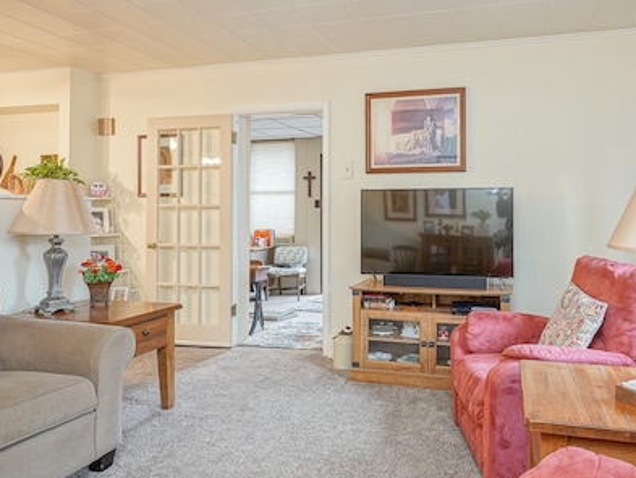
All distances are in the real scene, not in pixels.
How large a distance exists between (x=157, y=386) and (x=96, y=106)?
2804mm

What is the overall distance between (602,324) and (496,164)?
1718 millimetres

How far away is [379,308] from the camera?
3.70 metres

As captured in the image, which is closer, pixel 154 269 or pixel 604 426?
pixel 604 426

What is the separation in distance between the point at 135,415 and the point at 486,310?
217 centimetres

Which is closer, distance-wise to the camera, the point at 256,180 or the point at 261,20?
the point at 261,20

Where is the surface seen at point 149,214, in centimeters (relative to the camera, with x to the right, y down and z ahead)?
(-152, -24, 501)

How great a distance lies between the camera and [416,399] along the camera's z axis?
3328mm

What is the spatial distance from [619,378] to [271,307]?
17.5 feet

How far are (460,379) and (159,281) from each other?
3257mm

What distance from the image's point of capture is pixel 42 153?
545 centimetres

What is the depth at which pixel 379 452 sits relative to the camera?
2.60 metres

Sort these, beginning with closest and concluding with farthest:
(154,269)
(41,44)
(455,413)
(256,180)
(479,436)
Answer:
(479,436), (455,413), (41,44), (154,269), (256,180)

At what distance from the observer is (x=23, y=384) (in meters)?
2.34

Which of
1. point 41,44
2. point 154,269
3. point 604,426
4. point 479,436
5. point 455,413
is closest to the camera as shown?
point 604,426

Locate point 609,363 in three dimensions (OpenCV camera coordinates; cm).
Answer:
(120, 52, 205)

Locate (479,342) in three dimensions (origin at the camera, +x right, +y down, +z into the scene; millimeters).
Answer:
(890, 565, 2798)

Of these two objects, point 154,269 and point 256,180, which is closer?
point 154,269

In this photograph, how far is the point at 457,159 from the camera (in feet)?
12.7

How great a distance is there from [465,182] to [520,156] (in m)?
0.46

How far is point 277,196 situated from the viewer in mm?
8209

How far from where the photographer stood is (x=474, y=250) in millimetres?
3601

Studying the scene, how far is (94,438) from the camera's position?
2.50 metres
